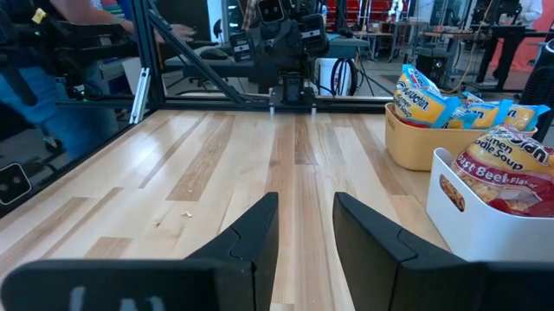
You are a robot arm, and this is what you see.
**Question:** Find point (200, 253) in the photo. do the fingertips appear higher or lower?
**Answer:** Higher

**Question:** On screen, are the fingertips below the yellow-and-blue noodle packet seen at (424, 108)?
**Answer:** Yes

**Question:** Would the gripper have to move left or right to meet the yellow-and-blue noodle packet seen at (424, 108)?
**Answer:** right

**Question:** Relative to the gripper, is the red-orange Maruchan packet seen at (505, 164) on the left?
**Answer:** No

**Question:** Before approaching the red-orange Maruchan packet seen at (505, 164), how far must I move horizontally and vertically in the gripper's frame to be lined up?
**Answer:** 0.211 m right; 0.047 m down

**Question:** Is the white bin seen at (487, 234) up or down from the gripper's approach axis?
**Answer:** Down

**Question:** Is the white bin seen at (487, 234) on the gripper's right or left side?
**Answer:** right

